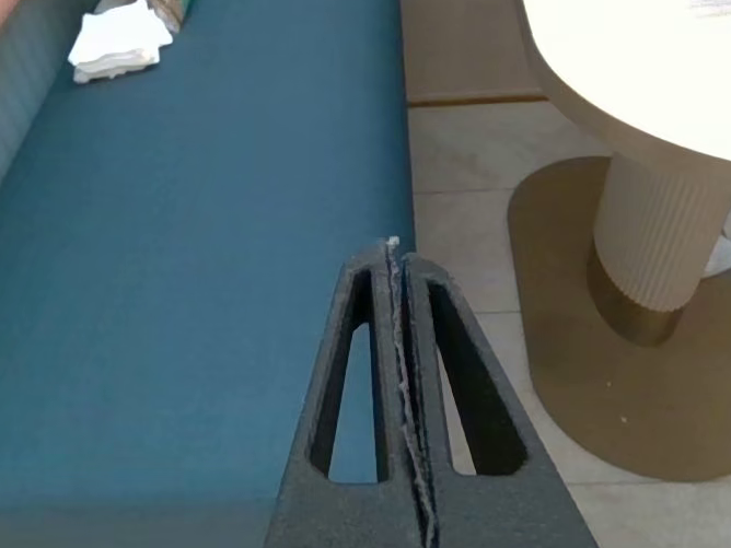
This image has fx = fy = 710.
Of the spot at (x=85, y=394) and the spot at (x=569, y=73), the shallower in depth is the spot at (x=569, y=73).
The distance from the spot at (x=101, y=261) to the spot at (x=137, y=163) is 16.7cm.
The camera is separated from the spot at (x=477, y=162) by 152.8cm.
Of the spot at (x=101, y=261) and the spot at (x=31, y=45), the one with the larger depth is the spot at (x=31, y=45).
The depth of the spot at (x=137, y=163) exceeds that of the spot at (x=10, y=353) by 19.9cm.
